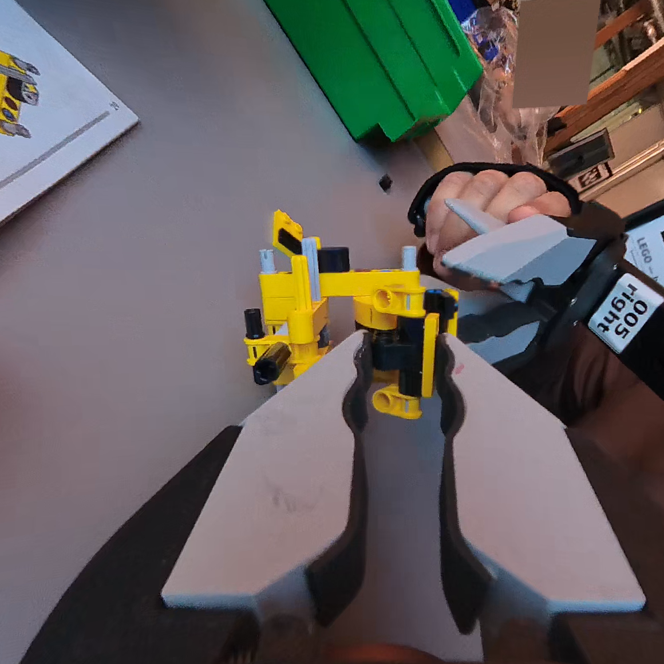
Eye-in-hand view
Question: Checking: how far is point x=343, y=39 from my camera right now in m? A rough figure will do.
Answer: 0.36

Question: Which is at a greater distance from the camera, point x=35, y=335 or point x=505, y=609?
Answer: point x=35, y=335

Question: farther from camera: point x=459, y=176 than point x=596, y=175?
Answer: No.

Question: How far does point x=252, y=251 sit from point x=606, y=295 in m? A rough figure will do.
Answer: 0.21

Question: Is the camera more than 0.5 m away from point x=252, y=251?
Answer: No.

Question: How far back from the lens is point x=606, y=295 in m? A rough figure will do.
Answer: 0.26

Question: If I drew a straight line from point x=505, y=609 to point x=35, y=335, how long would it be in m? A rough figure will do.
Answer: 0.13

